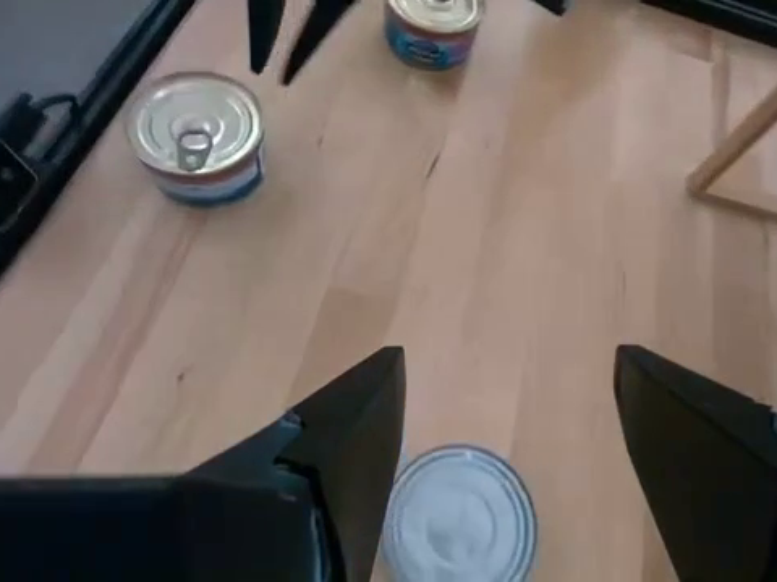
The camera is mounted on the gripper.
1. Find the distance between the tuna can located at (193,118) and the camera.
344 mm
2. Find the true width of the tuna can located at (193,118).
79 mm
